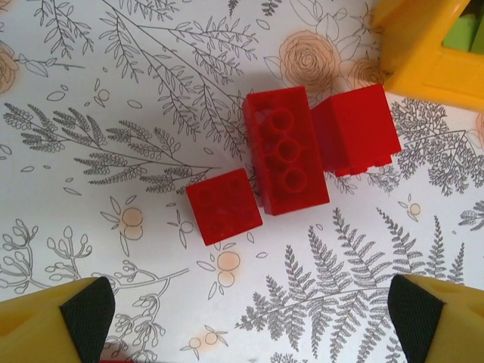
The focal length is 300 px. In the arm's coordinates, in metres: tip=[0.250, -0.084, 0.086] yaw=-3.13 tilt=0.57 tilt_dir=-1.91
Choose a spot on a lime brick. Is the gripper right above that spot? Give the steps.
Lime brick: pixel (465, 34)
Where the gripper would land: (220, 253)
Offset right in the picture ≈ 0.131 m
Offset up in the picture ≈ 0.119 m
Picture right, in the arm's axes = (cos(yaw), sin(yaw)) = (cos(-3.13), sin(-3.13)) = (-1.000, -0.012)
Picture up, in the arm's axes = (-sin(yaw), cos(yaw)) = (0.012, -1.000)
Move = offset right × picture right + offset up × picture up = 0.131 × (-1.000, -0.012) + 0.119 × (0.012, -1.000) = (-0.130, -0.121) m
New position = tip + move = (0.250, -0.084) + (-0.130, -0.121) = (0.120, -0.205) m
Length of the move = √((-0.130)² + (-0.121)²) = 0.178 m
Lined up (within 0.02 m)? 0.178 ≥ 0.02, so no
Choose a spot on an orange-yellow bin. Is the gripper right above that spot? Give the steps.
Orange-yellow bin: pixel (416, 53)
Where the gripper would land: (220, 253)
Offset right in the picture ≈ 0.091 m
Offset up in the picture ≈ 0.101 m
Picture right, in the arm's axes = (cos(yaw), sin(yaw)) = (cos(-3.13), sin(-3.13)) = (-1.000, -0.012)
Picture up, in the arm's axes = (-sin(yaw), cos(yaw)) = (0.012, -1.000)
Move = offset right × picture right + offset up × picture up = 0.091 × (-1.000, -0.012) + 0.101 × (0.012, -1.000) = (-0.090, -0.102) m
New position = tip + move = (0.250, -0.084) + (-0.090, -0.102) = (0.160, -0.186) m
Length of the move = √((-0.090)² + (-0.102)²) = 0.136 m
Lined up (within 0.02 m)? 0.136 ≥ 0.02, so no
